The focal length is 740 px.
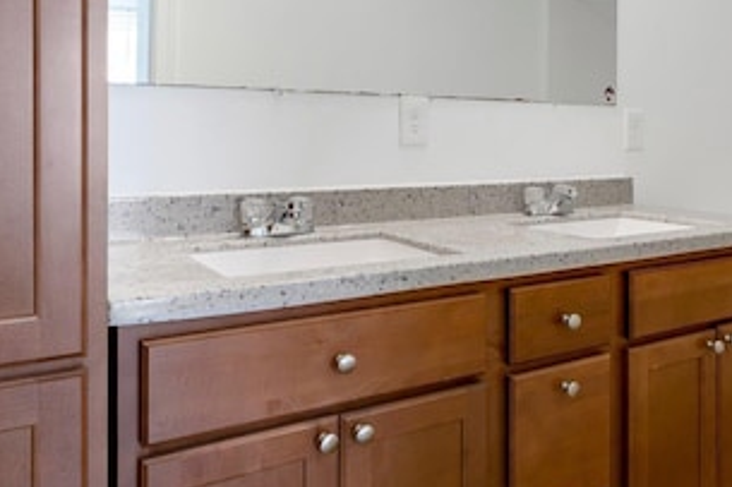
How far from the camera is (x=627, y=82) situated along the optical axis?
2.09 meters

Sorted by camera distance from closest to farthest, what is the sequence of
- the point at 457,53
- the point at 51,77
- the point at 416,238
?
1. the point at 51,77
2. the point at 416,238
3. the point at 457,53

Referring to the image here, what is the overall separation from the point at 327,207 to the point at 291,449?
67 cm

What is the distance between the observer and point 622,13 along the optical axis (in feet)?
6.72

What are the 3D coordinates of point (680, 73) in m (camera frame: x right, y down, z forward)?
(0.99, -0.53, 2.20)

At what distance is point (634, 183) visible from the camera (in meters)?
2.17

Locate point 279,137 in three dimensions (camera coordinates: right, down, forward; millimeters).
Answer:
(-187, -239, 1648)

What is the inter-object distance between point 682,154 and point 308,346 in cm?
161

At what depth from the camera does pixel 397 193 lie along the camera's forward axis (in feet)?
5.79

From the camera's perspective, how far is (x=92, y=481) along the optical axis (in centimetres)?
100

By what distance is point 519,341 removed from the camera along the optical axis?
133cm

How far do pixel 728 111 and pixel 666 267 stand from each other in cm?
110

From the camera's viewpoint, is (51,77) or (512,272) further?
(512,272)

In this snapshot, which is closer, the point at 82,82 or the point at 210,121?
the point at 82,82

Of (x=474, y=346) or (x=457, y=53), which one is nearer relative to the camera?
(x=474, y=346)

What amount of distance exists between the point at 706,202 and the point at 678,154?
0.21 m

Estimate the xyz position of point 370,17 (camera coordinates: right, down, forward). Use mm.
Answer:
(13, -541, 1715)

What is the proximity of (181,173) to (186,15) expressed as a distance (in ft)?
1.08

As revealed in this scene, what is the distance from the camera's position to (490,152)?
1.91 m

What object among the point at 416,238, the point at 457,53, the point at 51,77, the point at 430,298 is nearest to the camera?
the point at 51,77

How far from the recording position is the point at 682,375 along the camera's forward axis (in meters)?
1.57

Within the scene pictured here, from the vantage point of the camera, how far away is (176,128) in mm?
1545

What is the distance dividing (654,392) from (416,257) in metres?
0.63
